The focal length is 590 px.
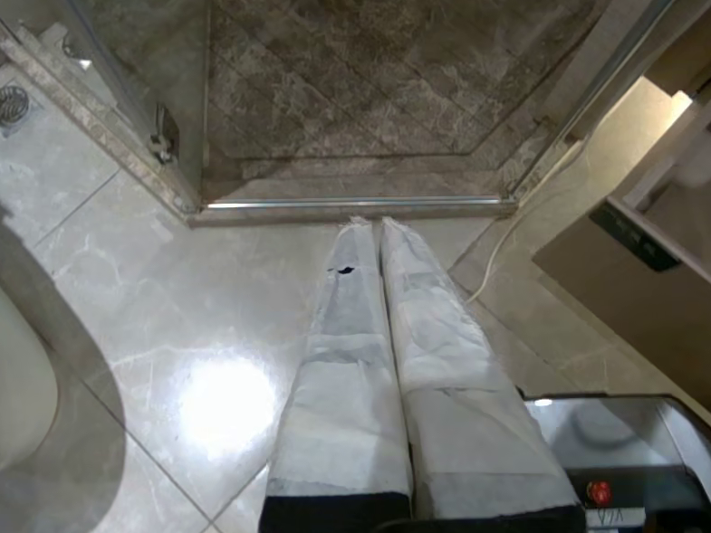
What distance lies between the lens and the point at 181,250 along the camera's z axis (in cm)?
105.9

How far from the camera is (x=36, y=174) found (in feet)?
3.555

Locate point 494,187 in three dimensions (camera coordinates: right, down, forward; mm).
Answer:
(246, -139, 1074)

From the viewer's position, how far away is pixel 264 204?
40.97 inches

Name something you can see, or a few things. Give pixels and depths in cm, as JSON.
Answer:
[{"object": "floor", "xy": [179, 343], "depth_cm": 101.8}]

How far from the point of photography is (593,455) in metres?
0.769

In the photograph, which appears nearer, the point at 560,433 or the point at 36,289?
the point at 560,433

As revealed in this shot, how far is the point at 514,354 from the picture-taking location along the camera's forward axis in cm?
103.5

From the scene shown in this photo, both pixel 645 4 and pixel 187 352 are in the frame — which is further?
pixel 187 352

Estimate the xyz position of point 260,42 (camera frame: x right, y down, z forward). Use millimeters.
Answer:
(-188, -438, 1153)

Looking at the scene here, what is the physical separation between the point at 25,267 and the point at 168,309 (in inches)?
10.85

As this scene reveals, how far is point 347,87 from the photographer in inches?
44.66

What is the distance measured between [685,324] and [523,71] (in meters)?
0.645

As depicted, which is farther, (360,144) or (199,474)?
(360,144)

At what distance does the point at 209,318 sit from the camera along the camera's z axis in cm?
103.0

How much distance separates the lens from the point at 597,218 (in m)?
0.662

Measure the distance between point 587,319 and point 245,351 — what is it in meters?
0.603

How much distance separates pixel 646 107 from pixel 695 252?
1.508 feet
